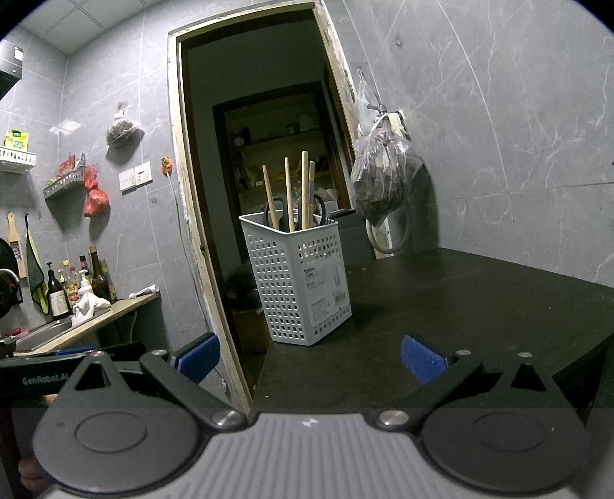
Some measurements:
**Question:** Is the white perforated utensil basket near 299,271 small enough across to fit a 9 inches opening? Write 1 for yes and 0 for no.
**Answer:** 1

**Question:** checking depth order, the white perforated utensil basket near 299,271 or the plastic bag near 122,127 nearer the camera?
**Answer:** The white perforated utensil basket, it seems.

